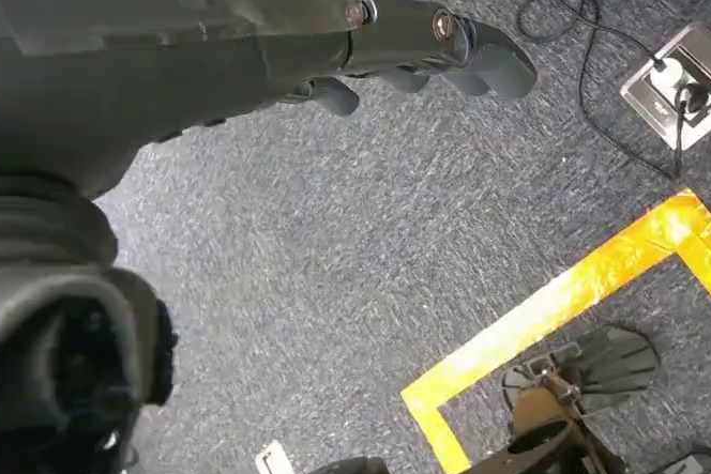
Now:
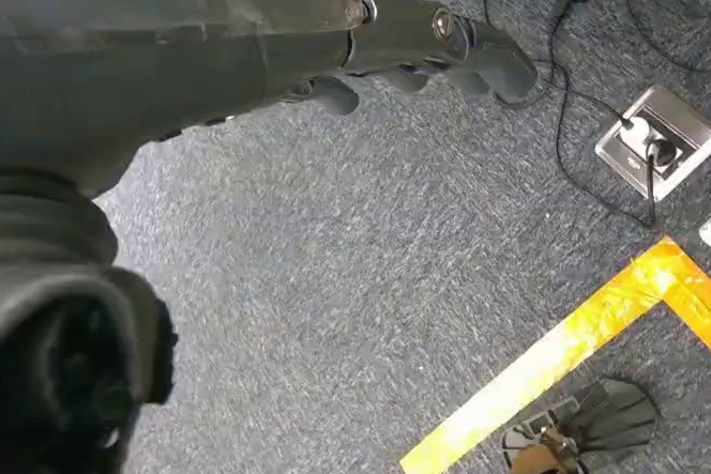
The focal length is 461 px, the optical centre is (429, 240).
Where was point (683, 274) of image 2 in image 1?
[700, 227]
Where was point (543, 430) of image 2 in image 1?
[544, 372]
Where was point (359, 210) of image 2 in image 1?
[366, 144]
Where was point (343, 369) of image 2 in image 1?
[346, 304]
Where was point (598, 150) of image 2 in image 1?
[623, 92]
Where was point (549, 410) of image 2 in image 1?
[551, 353]
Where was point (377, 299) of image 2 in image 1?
[382, 236]
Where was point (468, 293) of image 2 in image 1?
[476, 235]
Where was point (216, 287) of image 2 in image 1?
[219, 217]
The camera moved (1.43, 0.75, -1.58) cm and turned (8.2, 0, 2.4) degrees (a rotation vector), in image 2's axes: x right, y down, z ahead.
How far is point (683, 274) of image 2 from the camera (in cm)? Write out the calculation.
Match in image 1: (700, 227)
Lens distortion: small
With the camera's turn undone = (700, 227) rotated by (-8.2, 0, -2.4) degrees = (702, 282)
Disparity in x = 702 - 683 = 19 px
Pixels from centre = 702 - 429 = 273 px
Depth = (focal length · move right - pixels from centre · move ahead) / disparity = (461 · 1.43 - 273 · (-1.58)) / 19 = (659.23 - (-431.34)) / 19 = 1090.57 / 19 = 57.4 cm
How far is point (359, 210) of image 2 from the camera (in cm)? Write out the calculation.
Match in image 1: (366, 144)
Lens distortion: small
With the camera's turn undone = (366, 144) rotated by (-8.2, 0, -2.4) degrees = (365, 214)
Disparity in x = 365 - 359 = 6 px, too small to triangulate
Depth by eye ≈ 89.1 cm
